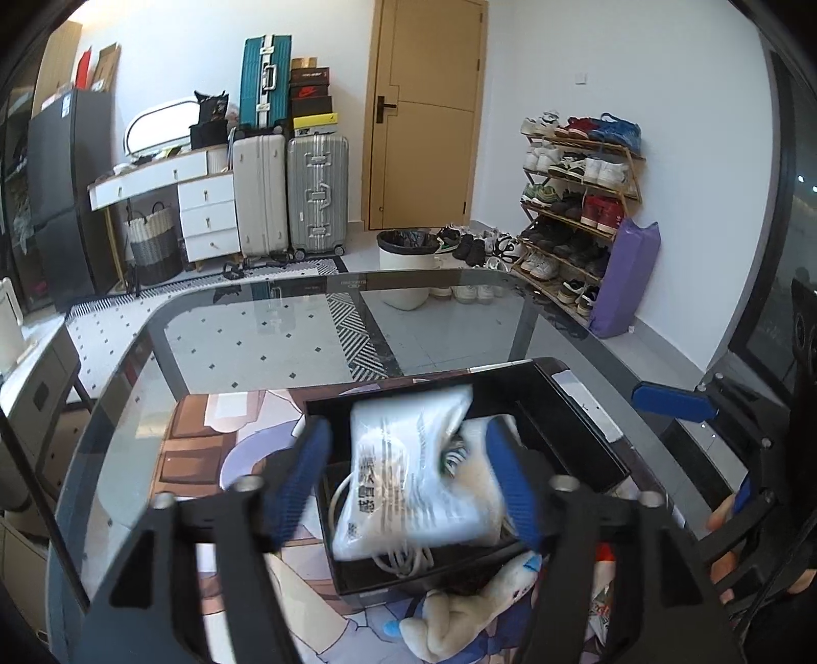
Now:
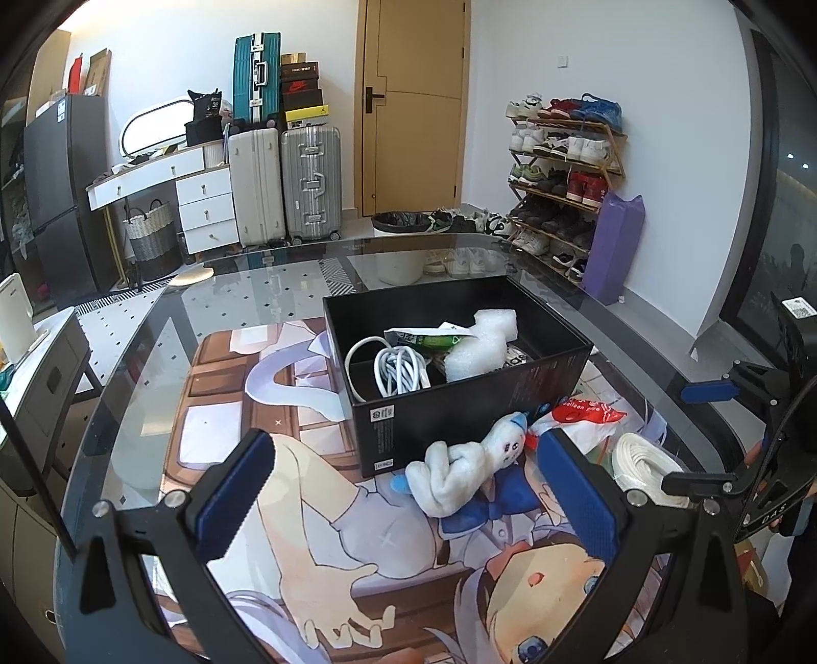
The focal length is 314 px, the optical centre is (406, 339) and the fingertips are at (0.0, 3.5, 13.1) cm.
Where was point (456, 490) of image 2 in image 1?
[455, 645]
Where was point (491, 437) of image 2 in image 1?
[499, 587]
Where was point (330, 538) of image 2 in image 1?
out of view
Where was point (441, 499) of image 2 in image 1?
[438, 652]
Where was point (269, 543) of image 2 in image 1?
out of view
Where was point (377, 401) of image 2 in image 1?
[367, 588]
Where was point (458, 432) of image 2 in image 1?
[460, 576]
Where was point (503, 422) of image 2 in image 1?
[513, 567]
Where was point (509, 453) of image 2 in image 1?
[518, 597]
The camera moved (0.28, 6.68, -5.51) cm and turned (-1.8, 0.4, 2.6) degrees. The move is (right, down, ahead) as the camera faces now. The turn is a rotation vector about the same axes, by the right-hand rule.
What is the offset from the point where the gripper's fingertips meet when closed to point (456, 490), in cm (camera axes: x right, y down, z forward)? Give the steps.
Same point in image 1: (455, 645)
Lens distortion: too large to triangulate
Estimated depth ≈ 16.0 cm
Right of the camera ≈ 2.8 cm
Down from the camera ≈ 8.4 cm
From the fingertips = (right, down, depth) - fingertips = (2.8, 8.4, 16.0) - (0.0, 3.5, 13.1) = (2.8, 4.9, 2.9) cm
Between the fingers? no
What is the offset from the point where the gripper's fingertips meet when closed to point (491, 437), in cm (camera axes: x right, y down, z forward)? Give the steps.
Same point in image 1: (499, 587)
Lens distortion: too large to triangulate
Estimated depth ≈ 18.9 cm
Right of the camera ≈ 5.5 cm
Down from the camera ≈ 6.3 cm
From the fingertips = (right, down, depth) - fingertips = (5.5, 6.3, 18.9) - (0.0, 3.5, 13.1) = (5.5, 2.8, 5.8) cm
Between the fingers? no
